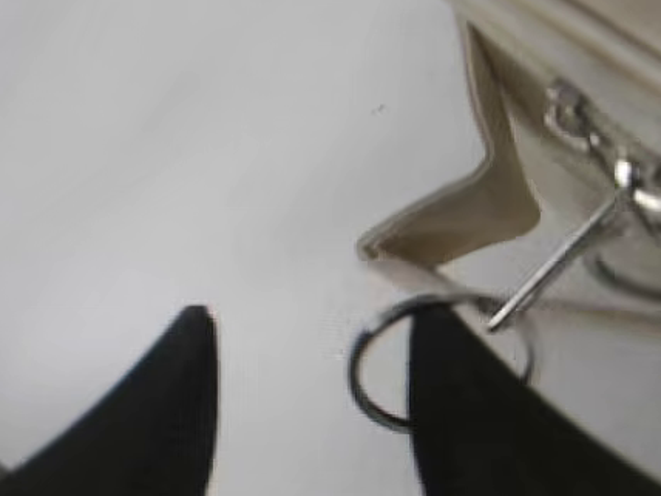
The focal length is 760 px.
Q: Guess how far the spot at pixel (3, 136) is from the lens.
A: Roughly 0.334 m.
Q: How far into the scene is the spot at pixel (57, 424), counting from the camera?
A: Roughly 0.284 m.
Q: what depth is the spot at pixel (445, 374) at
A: Roughly 0.097 m.
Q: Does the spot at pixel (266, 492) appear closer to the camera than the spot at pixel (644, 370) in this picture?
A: No.
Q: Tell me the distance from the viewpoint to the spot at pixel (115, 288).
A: Roughly 0.287 m.
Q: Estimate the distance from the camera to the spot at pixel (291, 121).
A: Roughly 0.267 m.
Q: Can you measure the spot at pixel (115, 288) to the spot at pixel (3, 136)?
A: Roughly 0.102 m.
